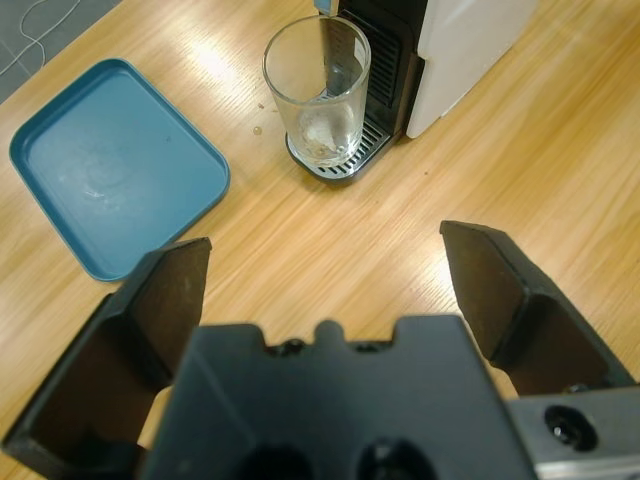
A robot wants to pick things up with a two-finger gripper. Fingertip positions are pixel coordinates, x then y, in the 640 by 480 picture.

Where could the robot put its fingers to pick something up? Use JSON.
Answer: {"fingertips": [[165, 121], [185, 104]]}

